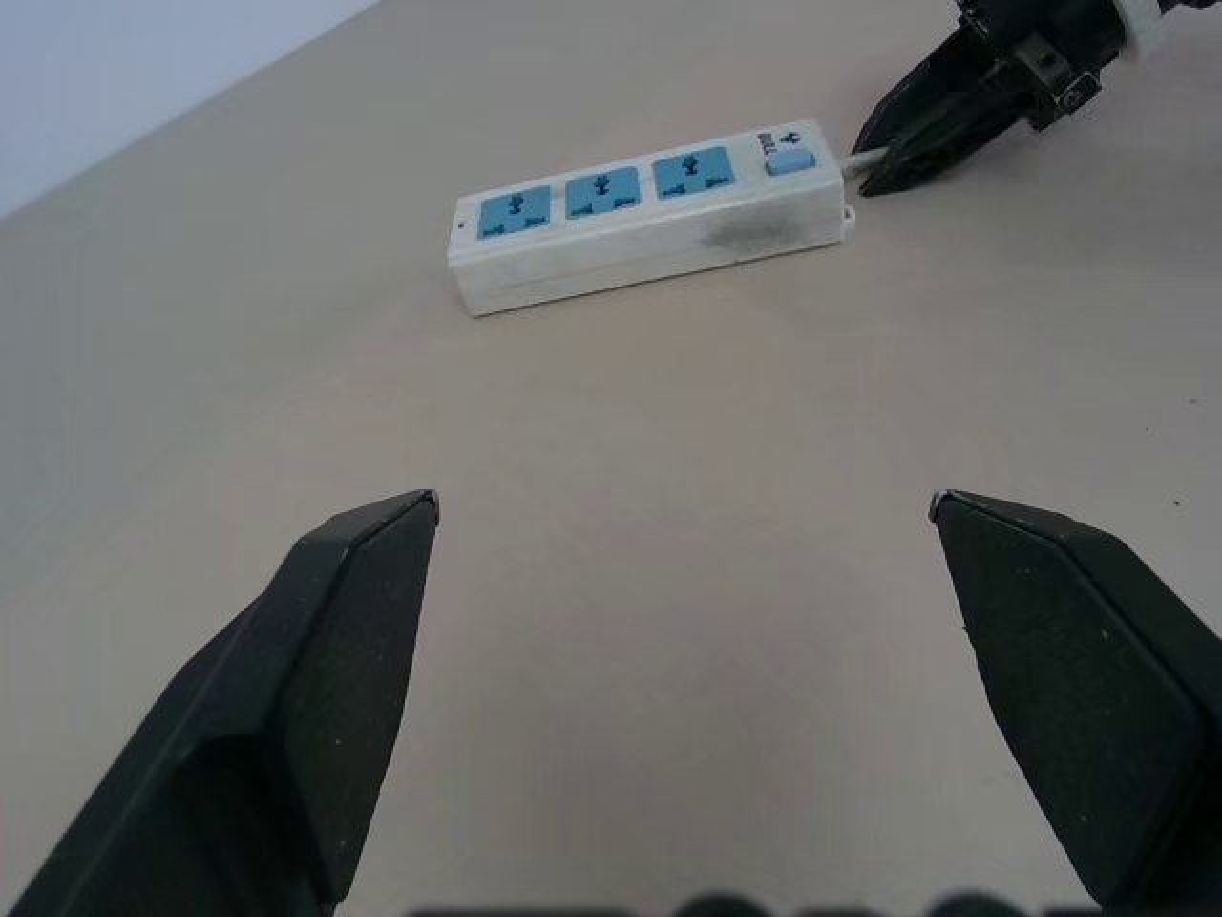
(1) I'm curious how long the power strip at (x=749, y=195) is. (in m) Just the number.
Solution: 0.169
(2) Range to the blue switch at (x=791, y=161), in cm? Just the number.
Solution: 31.3
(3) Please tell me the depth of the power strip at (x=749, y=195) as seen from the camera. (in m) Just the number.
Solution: 0.312
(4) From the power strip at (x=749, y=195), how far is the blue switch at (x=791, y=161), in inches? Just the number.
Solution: 0.9
